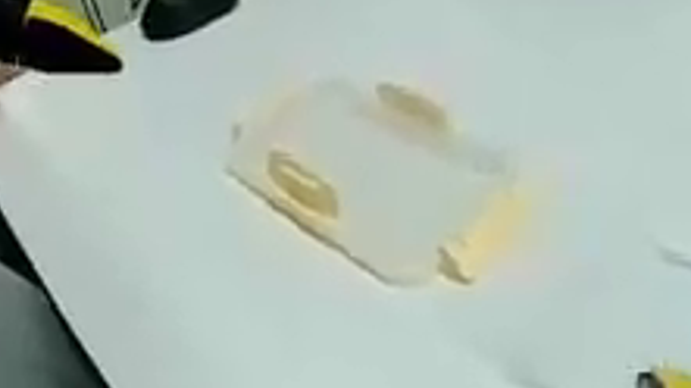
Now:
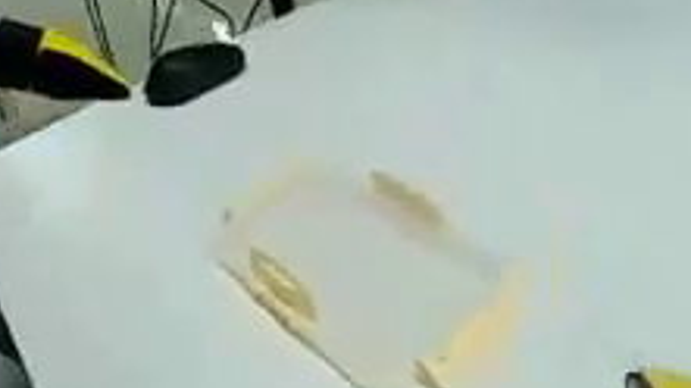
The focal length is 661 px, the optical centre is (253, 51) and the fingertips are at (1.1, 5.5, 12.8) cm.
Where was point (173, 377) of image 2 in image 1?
[197, 280]
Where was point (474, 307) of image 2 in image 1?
[487, 200]
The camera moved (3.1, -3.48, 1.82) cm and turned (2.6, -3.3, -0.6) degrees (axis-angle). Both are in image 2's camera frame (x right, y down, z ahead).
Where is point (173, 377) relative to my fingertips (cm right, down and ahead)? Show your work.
Match in image 1: (197, 280)
Lens distortion: too large to triangulate
Depth ≈ 32.6 cm
Right of the camera ≈ -4.3 cm
Down from the camera ≈ 17.6 cm
From the fingertips = (right, down, depth) - fingertips = (-4.3, 17.6, 32.6) - (1.1, 5.5, 12.8) = (-5.4, 12.1, 19.8) cm
Would closing now pinch that exact spot? no
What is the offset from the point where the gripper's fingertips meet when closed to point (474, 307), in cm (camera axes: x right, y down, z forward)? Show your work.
Match in image 1: (487, 200)
Lens distortion: too large to triangulate
Depth ≈ 32.5 cm
Right of the camera ≈ 12.0 cm
Down from the camera ≈ 13.8 cm
From the fingertips = (right, down, depth) - fingertips = (12.0, 13.8, 32.5) - (1.1, 5.5, 12.8) = (10.9, 8.3, 19.7) cm
Would closing now pinch that exact spot? no
